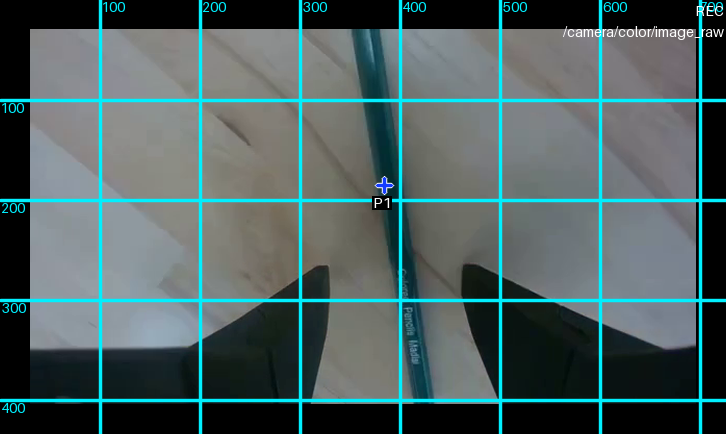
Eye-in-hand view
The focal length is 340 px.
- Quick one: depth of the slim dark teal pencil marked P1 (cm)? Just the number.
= 10.0
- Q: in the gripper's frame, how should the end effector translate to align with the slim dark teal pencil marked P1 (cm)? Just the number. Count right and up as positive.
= [-0.5, +3.0]
